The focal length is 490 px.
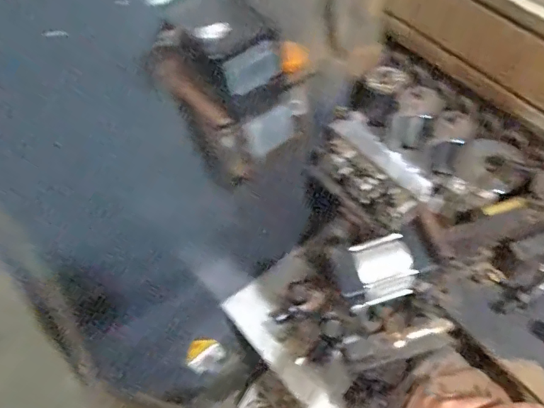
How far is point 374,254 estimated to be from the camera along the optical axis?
2.021 feet

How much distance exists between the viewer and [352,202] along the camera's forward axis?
0.84m

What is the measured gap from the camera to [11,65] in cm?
54.0

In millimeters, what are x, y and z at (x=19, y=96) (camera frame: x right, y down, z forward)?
(-265, -112, 581)

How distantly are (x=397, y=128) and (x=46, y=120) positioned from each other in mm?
484

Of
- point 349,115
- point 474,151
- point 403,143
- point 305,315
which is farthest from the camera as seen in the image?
point 305,315

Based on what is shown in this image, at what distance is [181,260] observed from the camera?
3.120 feet

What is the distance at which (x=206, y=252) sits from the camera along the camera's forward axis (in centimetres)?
96.3

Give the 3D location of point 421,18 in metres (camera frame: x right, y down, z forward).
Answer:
(0.228, -0.278, 0.739)

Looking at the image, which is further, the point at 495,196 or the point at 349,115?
the point at 349,115

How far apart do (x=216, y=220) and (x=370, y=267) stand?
40.6cm

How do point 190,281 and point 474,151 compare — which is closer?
point 474,151

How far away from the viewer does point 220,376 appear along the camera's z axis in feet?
3.99

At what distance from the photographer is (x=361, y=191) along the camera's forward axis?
0.80 meters

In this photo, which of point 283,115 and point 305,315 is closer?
point 283,115

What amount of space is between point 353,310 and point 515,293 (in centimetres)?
21.6

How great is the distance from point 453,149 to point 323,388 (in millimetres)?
513

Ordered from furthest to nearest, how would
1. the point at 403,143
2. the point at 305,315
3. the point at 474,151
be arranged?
the point at 305,315, the point at 403,143, the point at 474,151

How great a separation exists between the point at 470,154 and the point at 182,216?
50.3 cm

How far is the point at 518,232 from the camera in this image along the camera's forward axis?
1.968ft

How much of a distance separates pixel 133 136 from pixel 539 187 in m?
0.57

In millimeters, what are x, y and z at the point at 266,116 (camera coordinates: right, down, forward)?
(-3, -106, 621)

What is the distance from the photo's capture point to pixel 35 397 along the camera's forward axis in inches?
64.14
